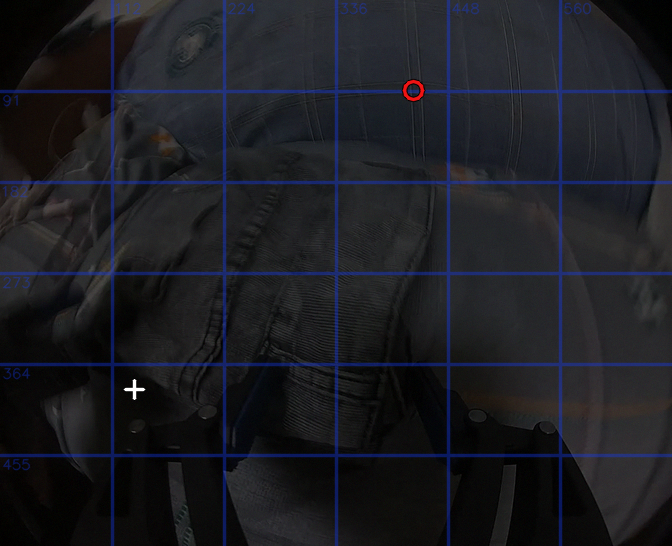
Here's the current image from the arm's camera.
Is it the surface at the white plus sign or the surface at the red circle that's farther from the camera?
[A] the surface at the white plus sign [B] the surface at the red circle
B
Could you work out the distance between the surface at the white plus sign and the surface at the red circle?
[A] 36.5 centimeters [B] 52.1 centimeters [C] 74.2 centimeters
A
